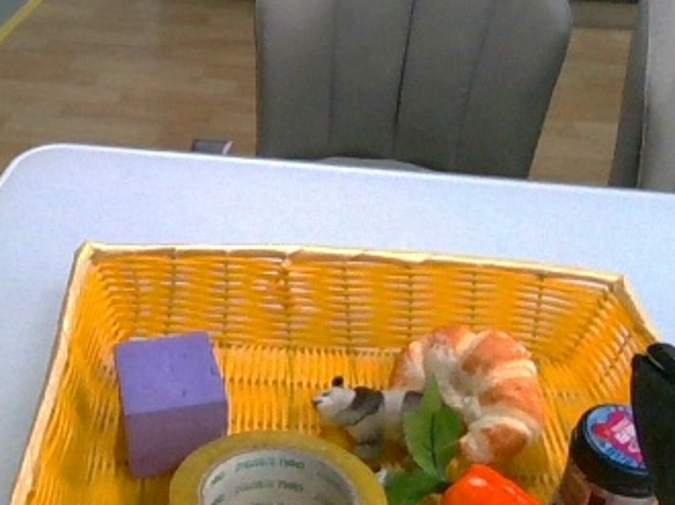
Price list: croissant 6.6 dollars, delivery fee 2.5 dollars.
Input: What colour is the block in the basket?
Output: Purple
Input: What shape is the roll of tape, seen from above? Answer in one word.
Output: Round
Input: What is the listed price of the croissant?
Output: The croissant is listed at 6.6 dollars.
Input: In this picture, how far from the camera is the yellow basket seen at column 346, row 279, in centimetres? Return JSON.
Output: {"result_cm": 58.1}
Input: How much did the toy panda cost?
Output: I can't tell what the toy panda cost from the photo.
Input: Work out which of the spot at column 15, row 432 and the spot at column 332, row 66 is closer to the camera. Return JSON.
Output: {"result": "spot at column 15, row 432"}
